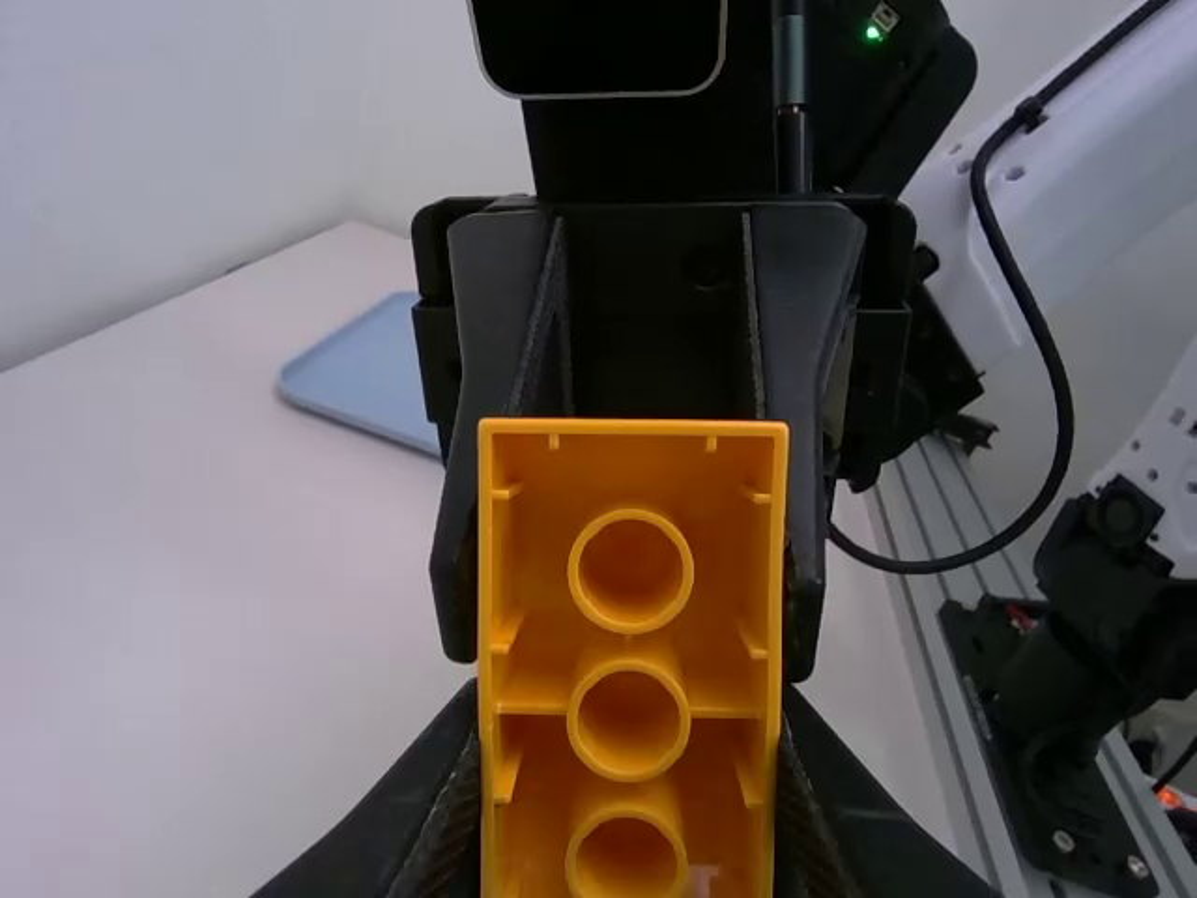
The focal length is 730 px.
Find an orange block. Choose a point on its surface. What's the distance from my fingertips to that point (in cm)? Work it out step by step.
Where the fingertips would meet: pixel (618, 720), depth ~ 9.5 cm
Orange block: pixel (633, 534), depth ~ 7.8 cm
Ahead = object depth - fingertip depth = 7.8 - 9.5 = -1.7 cm
Right of the fingertips ~ 0.2 cm
Down from the fingertips ~ -2.6 cm
Straight-line distance = sqrt(ahead**2 + right**2 + down**2) = sqrt((-1.7)**2 + 0.2**2 + (-2.6)**2) = 3.1 cm
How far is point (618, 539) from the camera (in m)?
0.078
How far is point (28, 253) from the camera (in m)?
0.500
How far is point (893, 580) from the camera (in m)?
0.612
